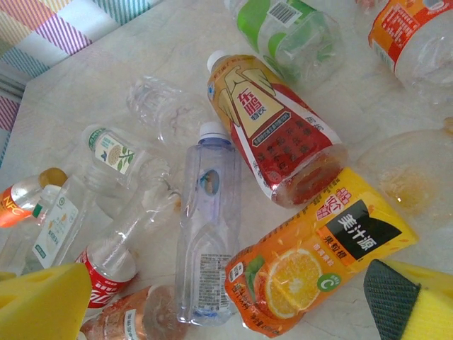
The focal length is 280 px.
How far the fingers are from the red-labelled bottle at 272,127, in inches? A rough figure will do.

6

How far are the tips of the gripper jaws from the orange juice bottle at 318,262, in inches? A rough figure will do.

4

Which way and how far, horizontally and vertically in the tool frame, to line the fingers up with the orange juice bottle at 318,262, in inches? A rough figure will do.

right 2, then down 2

